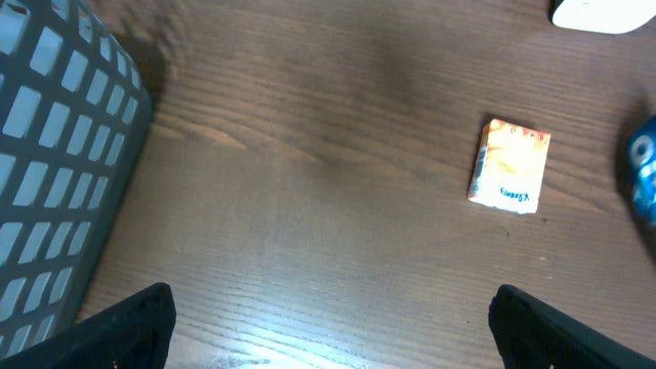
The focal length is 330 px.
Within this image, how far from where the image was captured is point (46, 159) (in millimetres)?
197

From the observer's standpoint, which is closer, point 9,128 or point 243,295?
point 9,128

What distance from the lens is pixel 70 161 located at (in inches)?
8.57

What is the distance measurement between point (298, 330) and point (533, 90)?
32.8 cm

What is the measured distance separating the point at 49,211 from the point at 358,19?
12.30 inches

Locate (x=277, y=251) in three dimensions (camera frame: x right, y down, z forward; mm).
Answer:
(-50, 61, 311)

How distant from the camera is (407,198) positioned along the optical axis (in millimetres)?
318

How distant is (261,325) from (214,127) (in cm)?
19.3

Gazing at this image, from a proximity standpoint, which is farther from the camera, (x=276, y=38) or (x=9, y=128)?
(x=276, y=38)

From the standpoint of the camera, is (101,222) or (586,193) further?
(586,193)

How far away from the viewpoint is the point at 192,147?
0.33 meters

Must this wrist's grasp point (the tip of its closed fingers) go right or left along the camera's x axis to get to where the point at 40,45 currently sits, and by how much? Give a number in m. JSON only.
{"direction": "left", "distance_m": 0.152}

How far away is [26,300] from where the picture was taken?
0.22m

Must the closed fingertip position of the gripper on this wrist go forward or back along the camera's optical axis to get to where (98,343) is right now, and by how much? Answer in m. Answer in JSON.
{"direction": "back", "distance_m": 0.026}

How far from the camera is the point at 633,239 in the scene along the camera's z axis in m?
0.31

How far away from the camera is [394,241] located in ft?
1.02

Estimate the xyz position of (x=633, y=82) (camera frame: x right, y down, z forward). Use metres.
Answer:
(0.308, -0.105, 0.335)

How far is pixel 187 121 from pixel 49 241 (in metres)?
0.15

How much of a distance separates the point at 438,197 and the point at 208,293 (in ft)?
0.76

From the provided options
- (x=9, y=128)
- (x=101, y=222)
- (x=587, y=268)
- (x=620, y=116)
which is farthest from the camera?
(x=620, y=116)

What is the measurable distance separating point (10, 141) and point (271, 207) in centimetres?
18.7

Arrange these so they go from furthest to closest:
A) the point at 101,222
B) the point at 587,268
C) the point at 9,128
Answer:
the point at 587,268 → the point at 101,222 → the point at 9,128

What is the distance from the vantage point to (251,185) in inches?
12.58

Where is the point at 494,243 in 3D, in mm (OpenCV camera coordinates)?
(154, 54, 312)

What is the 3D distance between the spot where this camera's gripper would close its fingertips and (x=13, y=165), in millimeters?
193

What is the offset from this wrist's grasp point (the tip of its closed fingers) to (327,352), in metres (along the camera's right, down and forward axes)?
(-0.002, 0.116, 0.203)

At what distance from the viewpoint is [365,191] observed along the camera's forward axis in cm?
31.9
